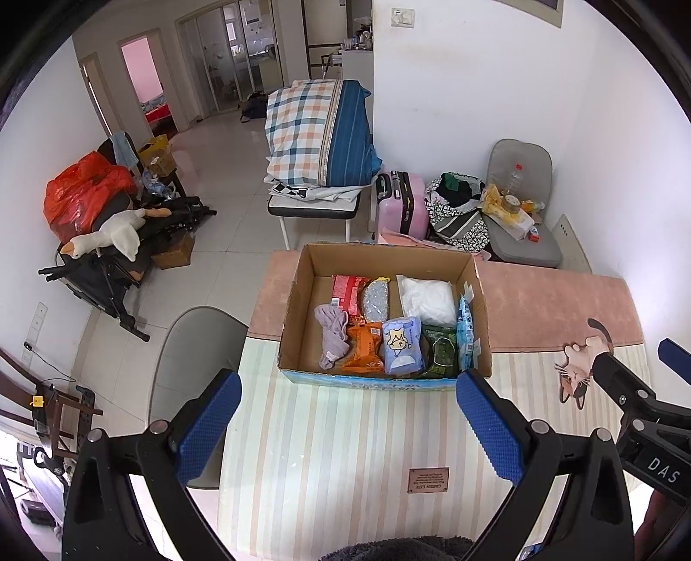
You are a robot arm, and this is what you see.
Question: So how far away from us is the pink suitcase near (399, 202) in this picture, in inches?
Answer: It's about 42.4 in away.

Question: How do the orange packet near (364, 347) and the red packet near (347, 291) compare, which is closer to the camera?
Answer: That would be the orange packet.

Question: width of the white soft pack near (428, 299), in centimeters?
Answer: About 10.9 cm, judging by the image.

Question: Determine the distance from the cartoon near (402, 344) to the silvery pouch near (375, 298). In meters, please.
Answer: Estimated: 0.113 m.

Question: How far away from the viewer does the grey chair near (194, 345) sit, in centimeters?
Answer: The camera is 44.5 cm from the grey chair near (194, 345).

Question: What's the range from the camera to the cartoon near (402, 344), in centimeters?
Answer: The depth is 45.6 cm.

